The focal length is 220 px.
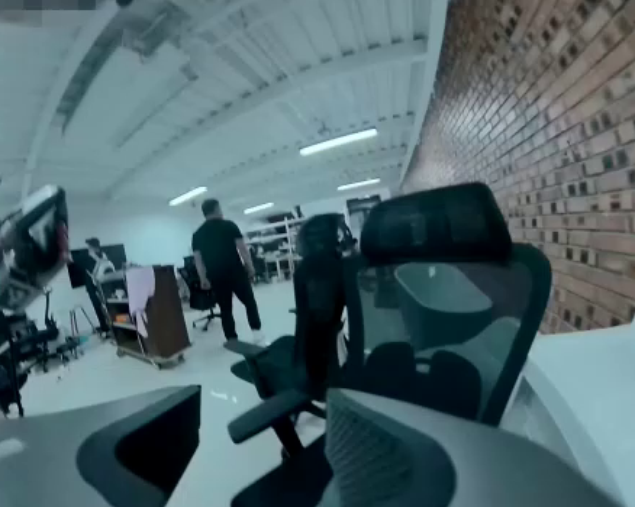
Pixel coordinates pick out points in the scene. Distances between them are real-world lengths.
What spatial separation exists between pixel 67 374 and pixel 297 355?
120.12 inches

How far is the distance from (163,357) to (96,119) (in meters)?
2.675

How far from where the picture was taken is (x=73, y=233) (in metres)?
2.356

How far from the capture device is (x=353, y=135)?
10.185ft

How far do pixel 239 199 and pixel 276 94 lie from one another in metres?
3.463

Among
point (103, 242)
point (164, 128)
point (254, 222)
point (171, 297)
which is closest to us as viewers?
point (171, 297)

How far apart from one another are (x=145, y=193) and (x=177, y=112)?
260.9 centimetres

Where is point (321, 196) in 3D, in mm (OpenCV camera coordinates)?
(112, -1438, 5579)

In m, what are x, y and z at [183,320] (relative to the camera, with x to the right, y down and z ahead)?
(-1.306, 0.652, 1.812)

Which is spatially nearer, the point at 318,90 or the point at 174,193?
the point at 318,90

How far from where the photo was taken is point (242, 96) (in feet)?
7.388

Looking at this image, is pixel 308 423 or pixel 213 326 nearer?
pixel 308 423

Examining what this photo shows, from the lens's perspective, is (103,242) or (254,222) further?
(254,222)

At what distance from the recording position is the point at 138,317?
1444 mm

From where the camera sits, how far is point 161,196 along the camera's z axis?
419.0 cm

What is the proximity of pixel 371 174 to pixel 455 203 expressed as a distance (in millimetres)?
5792

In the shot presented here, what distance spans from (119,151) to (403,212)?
11.920 feet

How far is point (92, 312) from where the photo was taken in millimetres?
2453

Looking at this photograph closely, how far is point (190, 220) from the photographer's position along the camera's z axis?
494.6 centimetres

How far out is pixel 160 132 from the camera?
229.1cm

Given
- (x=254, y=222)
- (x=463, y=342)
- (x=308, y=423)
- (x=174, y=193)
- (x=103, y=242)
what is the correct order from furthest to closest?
1. (x=254, y=222)
2. (x=174, y=193)
3. (x=103, y=242)
4. (x=308, y=423)
5. (x=463, y=342)

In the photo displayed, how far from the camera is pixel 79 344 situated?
1948 mm

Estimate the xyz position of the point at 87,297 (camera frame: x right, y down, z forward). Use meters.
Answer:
(-3.921, 0.649, 2.430)
